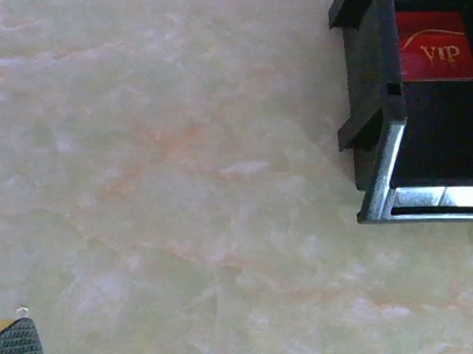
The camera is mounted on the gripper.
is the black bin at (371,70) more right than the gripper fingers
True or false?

true

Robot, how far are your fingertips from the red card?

11.2 inches

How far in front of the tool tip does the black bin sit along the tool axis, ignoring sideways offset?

7.0 inches

